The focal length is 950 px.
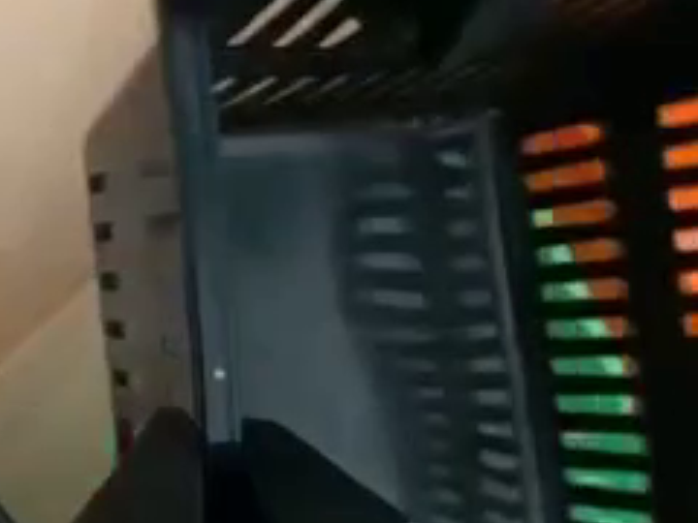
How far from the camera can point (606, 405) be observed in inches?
7.29

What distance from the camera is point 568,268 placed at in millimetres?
181

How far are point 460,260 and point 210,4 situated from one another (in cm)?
8.7

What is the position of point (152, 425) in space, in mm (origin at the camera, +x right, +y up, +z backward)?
(-21, -18, -100)

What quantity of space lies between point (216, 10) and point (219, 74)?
23mm

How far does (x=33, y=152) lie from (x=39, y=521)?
0.111 meters

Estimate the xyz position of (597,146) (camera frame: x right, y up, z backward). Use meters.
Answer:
(0.041, 0.020, -0.178)

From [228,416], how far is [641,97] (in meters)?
0.103

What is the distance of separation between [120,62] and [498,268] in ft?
0.513

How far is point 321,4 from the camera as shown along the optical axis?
11.7 centimetres

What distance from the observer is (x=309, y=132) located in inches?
6.57

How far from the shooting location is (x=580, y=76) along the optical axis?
171mm

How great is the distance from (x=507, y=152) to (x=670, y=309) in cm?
4.0

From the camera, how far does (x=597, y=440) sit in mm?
186

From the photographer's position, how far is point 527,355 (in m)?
0.185

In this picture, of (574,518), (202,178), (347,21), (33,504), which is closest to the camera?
(202,178)

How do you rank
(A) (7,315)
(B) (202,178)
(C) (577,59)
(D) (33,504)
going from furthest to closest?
(A) (7,315) → (D) (33,504) → (C) (577,59) → (B) (202,178)

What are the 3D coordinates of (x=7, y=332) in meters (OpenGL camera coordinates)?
(-0.103, -0.022, -0.274)

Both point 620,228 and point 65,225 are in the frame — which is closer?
point 620,228

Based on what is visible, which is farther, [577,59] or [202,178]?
[577,59]

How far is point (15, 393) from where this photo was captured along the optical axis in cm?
23.3

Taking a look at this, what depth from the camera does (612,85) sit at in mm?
171

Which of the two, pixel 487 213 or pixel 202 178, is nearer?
pixel 202 178
